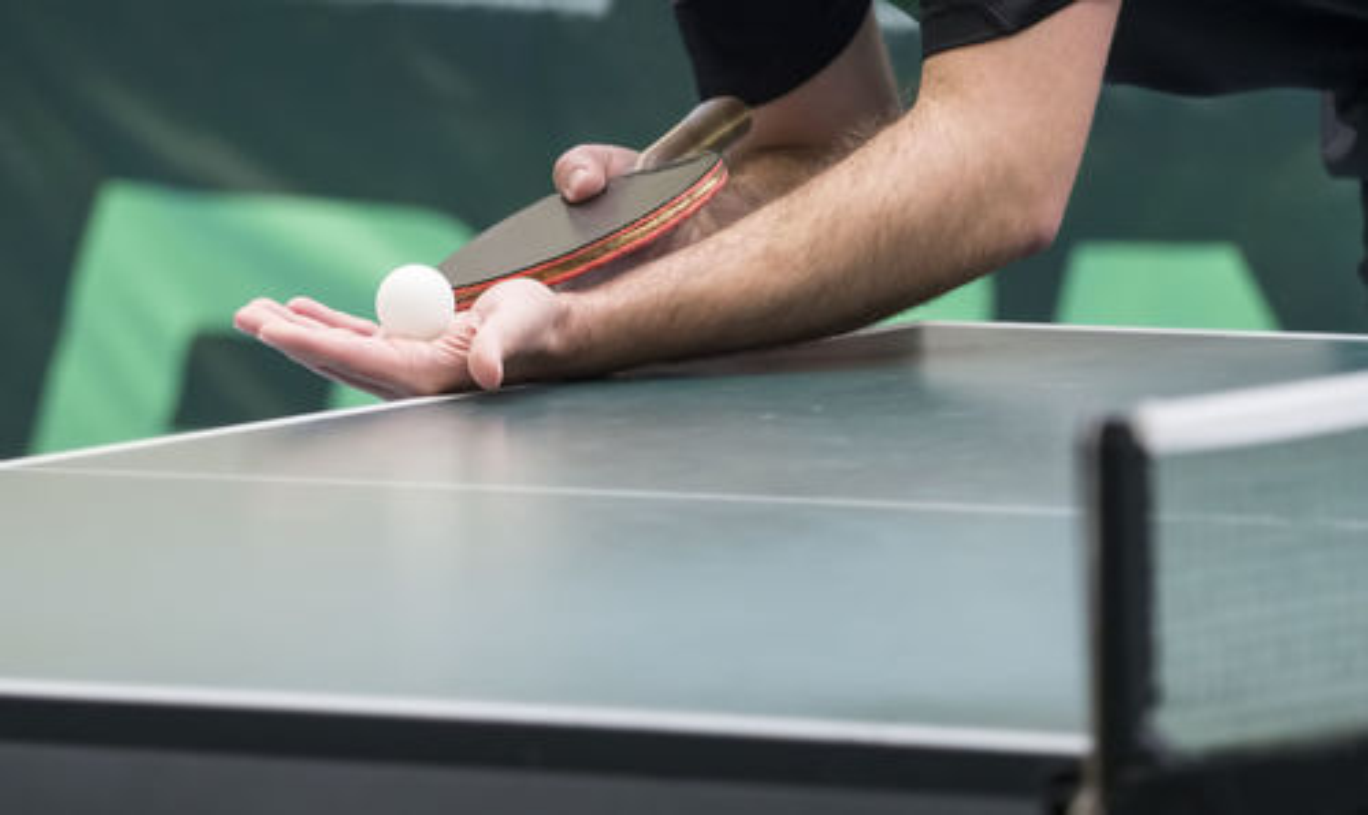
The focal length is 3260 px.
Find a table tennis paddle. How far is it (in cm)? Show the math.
Position in the image: (608, 211)
Endpoints: (455, 294), (748, 127)
Apparent span = sqrt((748 - 455)**2 + (294 - 127)**2) = 337 px
Actual span ~ 17.5 cm
Distance = focal length * actual span / apparent span = 3260 * 17.5 / 337 = 169.3 cm
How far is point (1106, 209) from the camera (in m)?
2.464
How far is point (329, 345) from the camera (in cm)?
152.3
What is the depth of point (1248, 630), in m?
0.957
